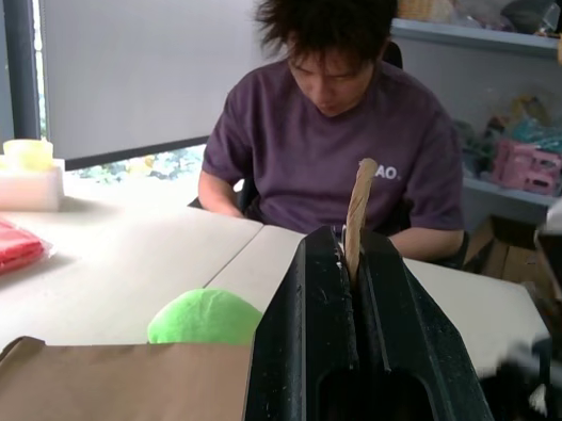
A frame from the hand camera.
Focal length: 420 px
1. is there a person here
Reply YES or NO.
YES
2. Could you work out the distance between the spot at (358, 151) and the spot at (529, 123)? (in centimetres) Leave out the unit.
89.9
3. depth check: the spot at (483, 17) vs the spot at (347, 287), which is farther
spot at (483, 17)
